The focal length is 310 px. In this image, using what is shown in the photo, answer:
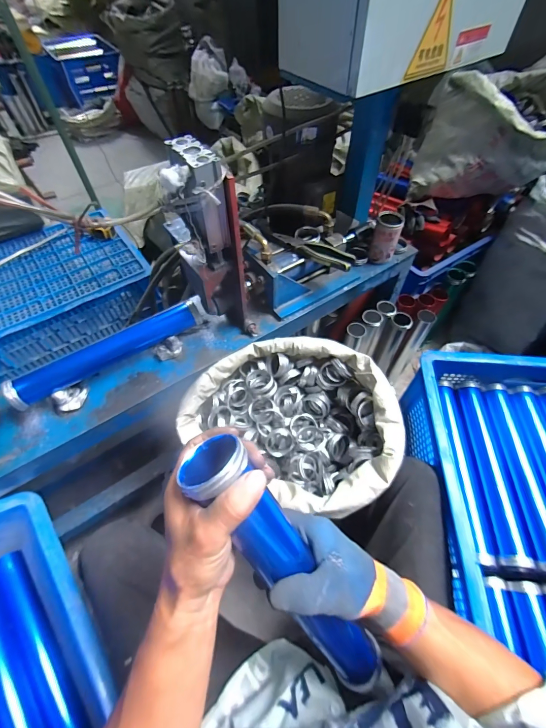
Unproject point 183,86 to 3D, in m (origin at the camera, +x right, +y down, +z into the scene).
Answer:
(-0.552, -1.713, 1.934)

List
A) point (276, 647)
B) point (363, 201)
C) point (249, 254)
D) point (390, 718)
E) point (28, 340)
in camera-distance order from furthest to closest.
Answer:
point (28, 340)
point (363, 201)
point (249, 254)
point (276, 647)
point (390, 718)

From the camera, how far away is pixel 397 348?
38.89 inches

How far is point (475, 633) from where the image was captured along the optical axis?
0.315 meters

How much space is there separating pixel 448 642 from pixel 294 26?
0.844 metres

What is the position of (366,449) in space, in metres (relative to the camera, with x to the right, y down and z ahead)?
(0.171, 0.156, 0.572)

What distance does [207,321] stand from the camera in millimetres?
716

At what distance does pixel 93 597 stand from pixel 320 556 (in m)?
0.385

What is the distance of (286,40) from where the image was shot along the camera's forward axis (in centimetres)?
52.8

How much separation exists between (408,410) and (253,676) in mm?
577

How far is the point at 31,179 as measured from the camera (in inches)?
67.62

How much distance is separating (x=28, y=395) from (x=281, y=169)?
72.5 cm

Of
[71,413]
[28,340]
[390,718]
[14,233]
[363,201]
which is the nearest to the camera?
[390,718]

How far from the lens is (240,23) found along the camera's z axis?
1.779 m

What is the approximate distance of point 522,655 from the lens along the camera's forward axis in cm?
50.1

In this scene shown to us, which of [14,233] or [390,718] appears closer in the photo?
[390,718]

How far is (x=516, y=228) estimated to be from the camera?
0.928 metres

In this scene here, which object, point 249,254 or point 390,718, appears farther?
point 249,254

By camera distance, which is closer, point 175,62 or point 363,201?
point 363,201

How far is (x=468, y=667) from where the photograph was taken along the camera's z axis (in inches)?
11.55

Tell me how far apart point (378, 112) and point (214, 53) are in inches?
59.02

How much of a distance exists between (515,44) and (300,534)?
186.1cm

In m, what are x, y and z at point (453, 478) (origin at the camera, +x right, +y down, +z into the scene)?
(0.308, 0.196, 0.535)
